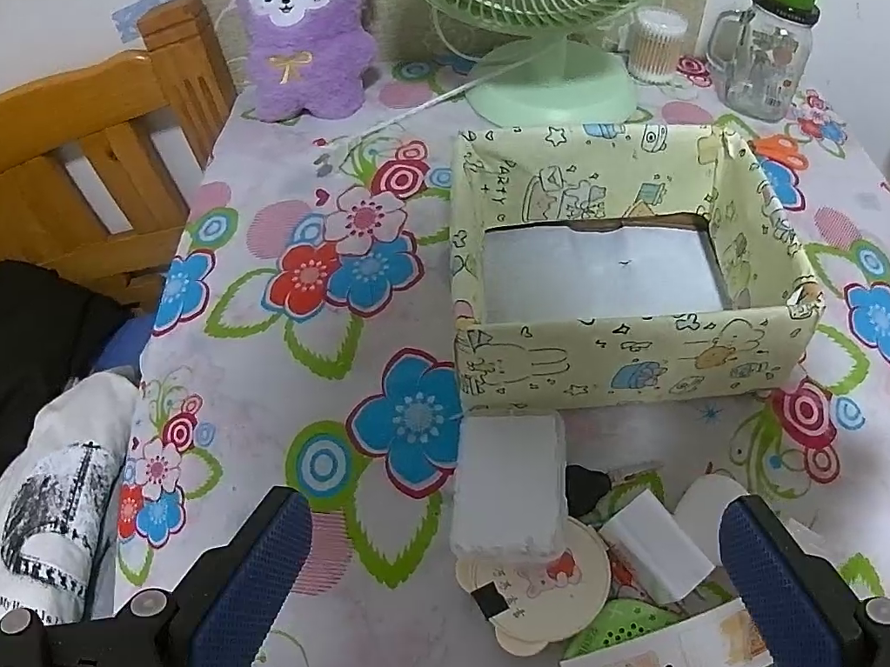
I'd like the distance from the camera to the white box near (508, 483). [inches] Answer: 10.6
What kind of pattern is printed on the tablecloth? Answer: It has a colourful pattern of flowers, leaves and circles.
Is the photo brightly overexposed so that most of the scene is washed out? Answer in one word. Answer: No
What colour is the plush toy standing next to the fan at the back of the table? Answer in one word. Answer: Purple
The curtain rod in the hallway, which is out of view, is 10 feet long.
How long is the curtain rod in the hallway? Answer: 10 feet
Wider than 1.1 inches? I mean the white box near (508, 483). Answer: yes
